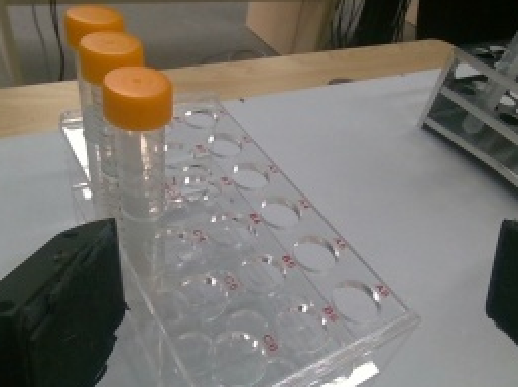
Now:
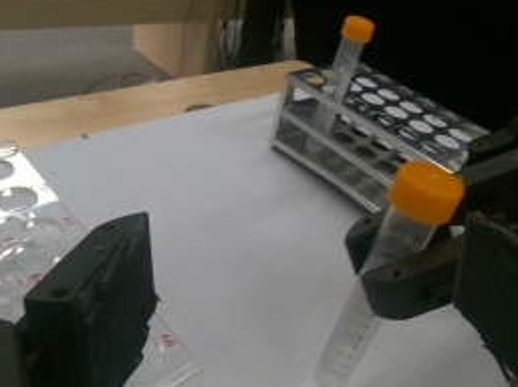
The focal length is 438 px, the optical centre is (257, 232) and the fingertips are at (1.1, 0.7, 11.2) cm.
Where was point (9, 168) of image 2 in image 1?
[210, 116]
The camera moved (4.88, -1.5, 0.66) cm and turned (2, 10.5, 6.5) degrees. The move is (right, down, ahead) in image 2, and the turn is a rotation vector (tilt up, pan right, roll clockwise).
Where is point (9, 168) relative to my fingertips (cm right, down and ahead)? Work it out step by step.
In image 1: (210, 116)
Lens distortion: small
Corrected for the turn = (210, 116) rotated by (-2, -10.5, -6.5) degrees = (115, 139)
Shift in x = 115 - 9 = 106 px
Pixels from centre = 115 - 257 = -142 px
Depth = (focal length × move right - pixels from centre × move ahead) / shift = (438 × 4.88 - (-142) × 0.66) / 106 = (2137.44 - (-93.72)) / 106 = 2231.16 / 106 = 21.0 cm
Right of the camera = (x - centre x) × depth / focal length = (9 - 257) × 21.0 / 438 = -11.9 cm
Down from the camera = (y - centre y) × depth / focal length = (168 - 232) × 21.0 / 438 = -3.1 cm
Offset = (right, down, depth) - fingertips = (-11.9, -3.1, 21.0) - (1.1, 0.7, 11.2) = (-13.0, -3.8, 9.8) cm
Between the fingers? no
